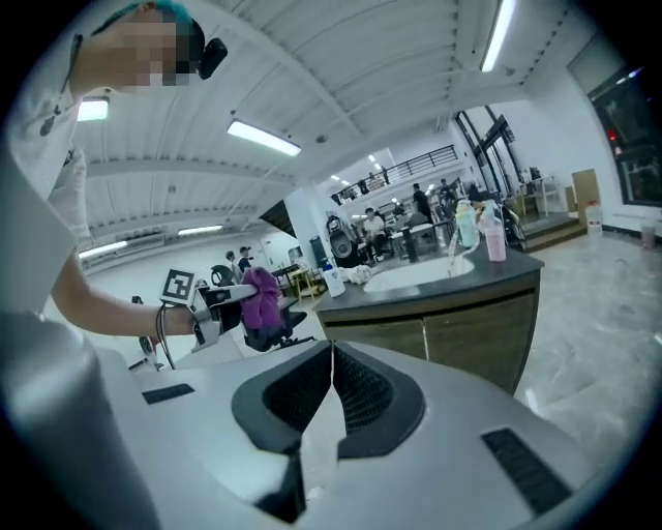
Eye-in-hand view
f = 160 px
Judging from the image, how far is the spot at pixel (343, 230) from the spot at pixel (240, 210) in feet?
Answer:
10.6 feet.
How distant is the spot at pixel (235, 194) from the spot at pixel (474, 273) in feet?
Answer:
13.8 feet.
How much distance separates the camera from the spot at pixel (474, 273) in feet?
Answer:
1.3 feet.
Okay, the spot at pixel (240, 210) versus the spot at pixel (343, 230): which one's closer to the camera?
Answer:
The spot at pixel (343, 230).
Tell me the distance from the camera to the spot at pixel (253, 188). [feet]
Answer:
10.8 feet.
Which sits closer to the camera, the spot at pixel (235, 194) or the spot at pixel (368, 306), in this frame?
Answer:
The spot at pixel (368, 306).
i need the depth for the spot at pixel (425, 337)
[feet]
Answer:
1.5 feet.
